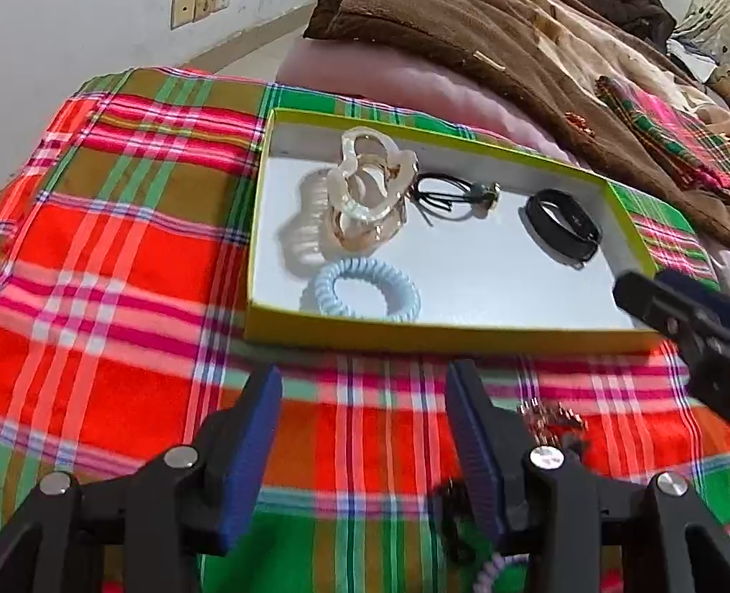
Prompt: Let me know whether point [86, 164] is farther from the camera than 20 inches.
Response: no

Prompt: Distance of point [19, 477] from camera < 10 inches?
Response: yes

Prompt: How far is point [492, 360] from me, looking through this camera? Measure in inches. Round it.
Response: 9 inches

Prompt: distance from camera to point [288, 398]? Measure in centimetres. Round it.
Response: 19 centimetres

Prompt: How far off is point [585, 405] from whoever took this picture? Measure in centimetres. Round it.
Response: 23 centimetres

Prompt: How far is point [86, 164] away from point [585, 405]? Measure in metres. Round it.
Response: 0.33 metres

